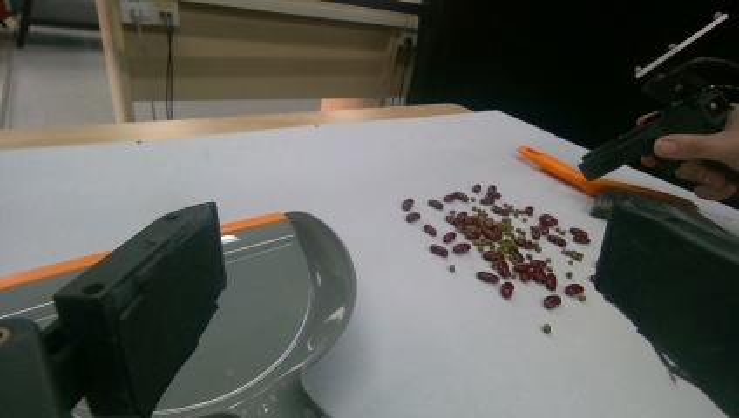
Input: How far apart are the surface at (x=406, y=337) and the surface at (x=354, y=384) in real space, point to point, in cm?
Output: 4.3
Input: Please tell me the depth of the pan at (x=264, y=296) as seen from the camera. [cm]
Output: 21.8
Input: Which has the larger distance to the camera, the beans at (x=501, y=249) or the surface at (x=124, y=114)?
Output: surface at (x=124, y=114)
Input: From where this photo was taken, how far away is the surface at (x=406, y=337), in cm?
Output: 21.3
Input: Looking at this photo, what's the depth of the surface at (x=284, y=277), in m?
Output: 0.231
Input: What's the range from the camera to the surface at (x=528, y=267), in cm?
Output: 28.9
